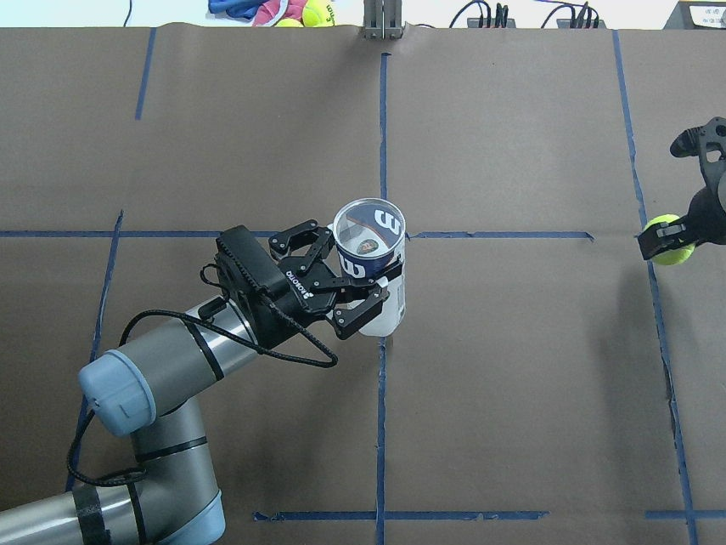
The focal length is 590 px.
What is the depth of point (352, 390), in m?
0.82
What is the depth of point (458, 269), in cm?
88.0
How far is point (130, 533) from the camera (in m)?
0.59
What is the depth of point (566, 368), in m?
0.82
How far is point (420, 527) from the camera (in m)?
0.75
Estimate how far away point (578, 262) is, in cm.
88.7
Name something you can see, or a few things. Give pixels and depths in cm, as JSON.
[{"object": "blue and pink cloth", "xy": [262, 11], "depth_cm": 116.9}, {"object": "yellow tennis ball on desk", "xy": [314, 13], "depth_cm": 111.5}, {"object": "aluminium frame post", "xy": [383, 19], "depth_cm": 99.2}]
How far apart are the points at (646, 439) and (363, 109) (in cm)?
66.1
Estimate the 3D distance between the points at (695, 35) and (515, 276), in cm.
57.5
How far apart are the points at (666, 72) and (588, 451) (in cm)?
66.7
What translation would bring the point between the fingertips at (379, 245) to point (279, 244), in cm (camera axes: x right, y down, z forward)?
-10.8, 0.2, -2.6
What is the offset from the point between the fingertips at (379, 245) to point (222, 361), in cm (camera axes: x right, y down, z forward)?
-14.6, 12.2, -10.7
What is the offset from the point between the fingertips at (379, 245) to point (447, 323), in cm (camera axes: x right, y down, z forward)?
9.3, 9.4, 17.6
